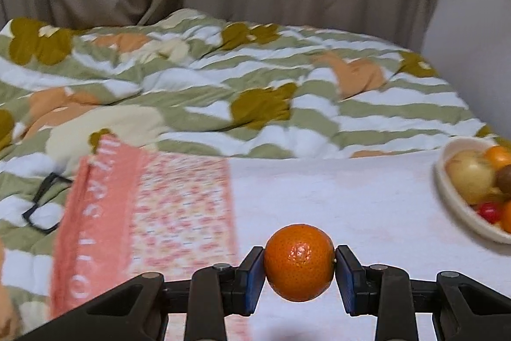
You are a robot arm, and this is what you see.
- Planning a pinch grasp on the small round orange mandarin seen at 299,261: how wide is it?
- 1.2 inches
- How far from the camera would you say the small round orange mandarin seen at 299,261 is?
- 5.2 inches
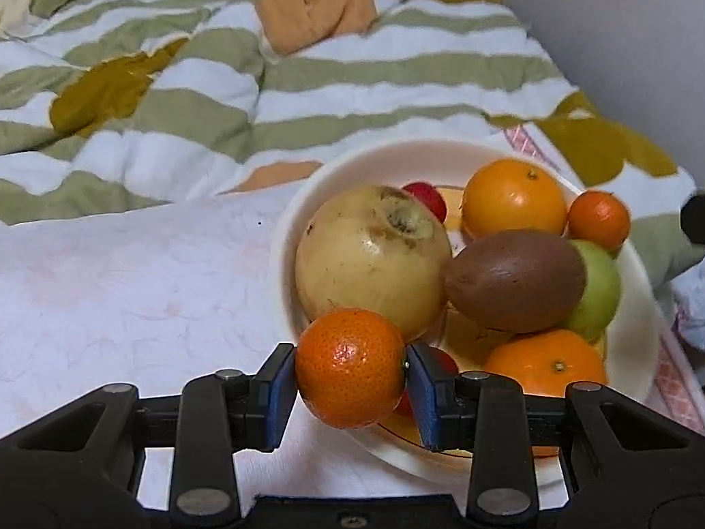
- Planning a pinch grasp on the tangerine seen at 351,368: how wide is it?
- 1.2 inches
- How far from the camera would you say the kiwi seen at 515,279 is?
- 7.5 inches
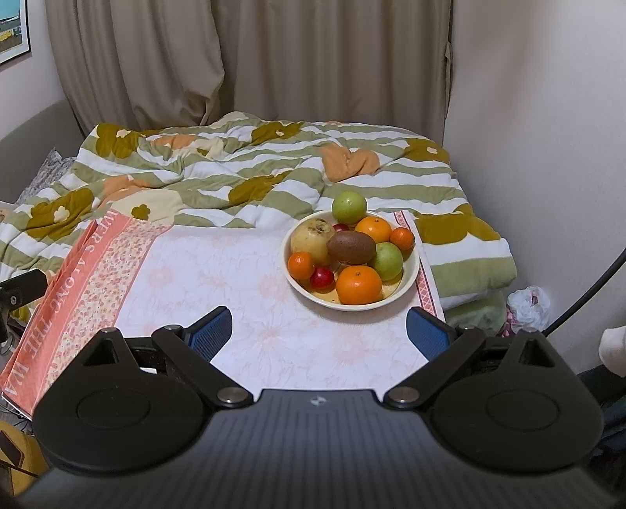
- Planning a pinch grasp on the kiwi seen at 351,246: how wide is it?
- 1.7 inches
- How far from the camera would you say the kiwi seen at 351,246 is?
- 14.6 inches
